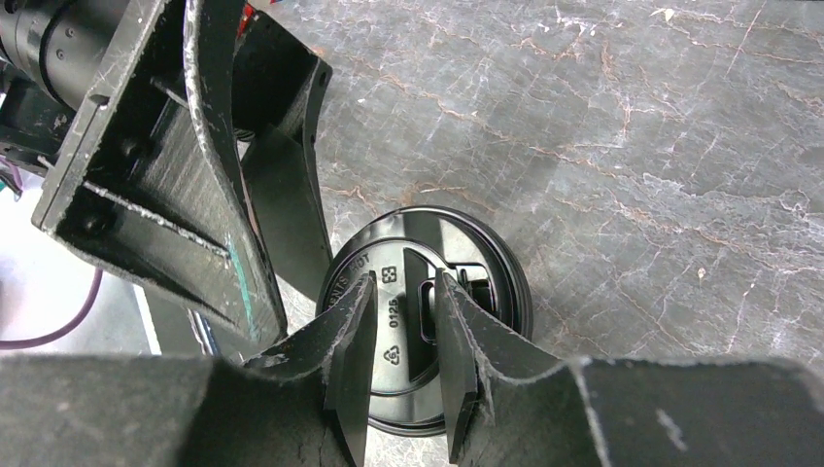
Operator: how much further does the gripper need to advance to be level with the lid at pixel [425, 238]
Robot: roughly 2.2 centimeters
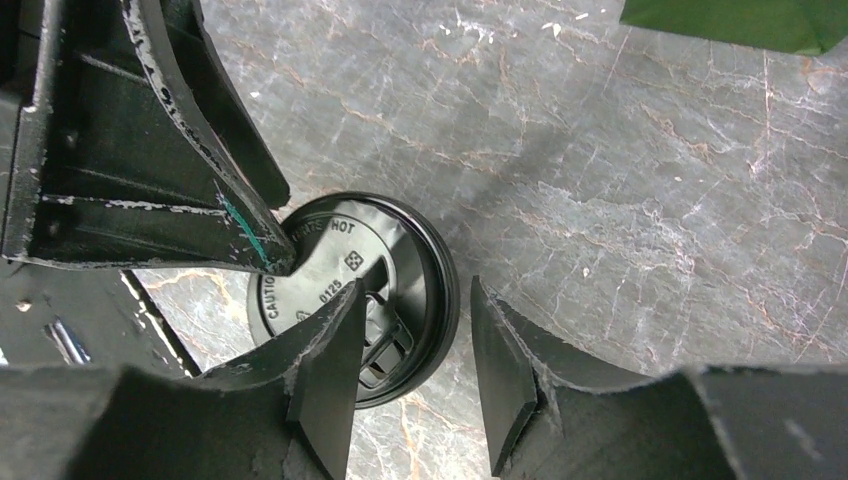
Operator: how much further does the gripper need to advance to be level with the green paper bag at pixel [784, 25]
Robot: roughly 15.4 centimeters
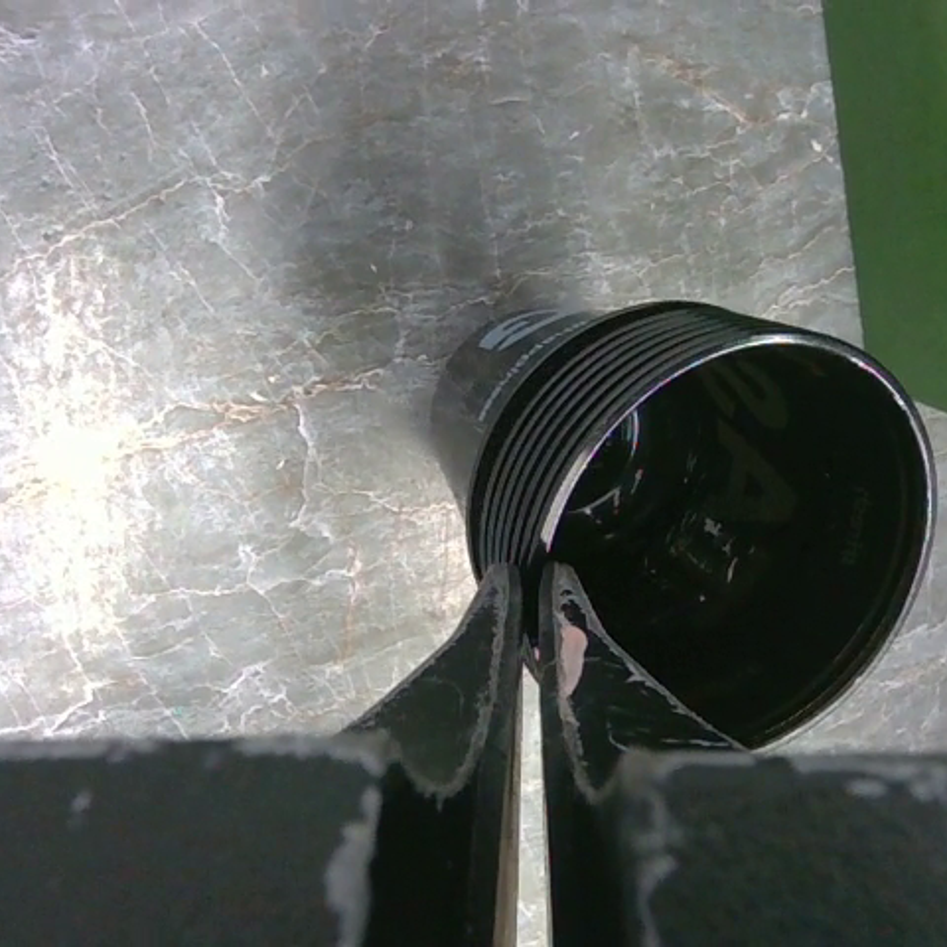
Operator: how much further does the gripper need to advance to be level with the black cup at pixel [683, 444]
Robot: roughly 6.5 centimeters
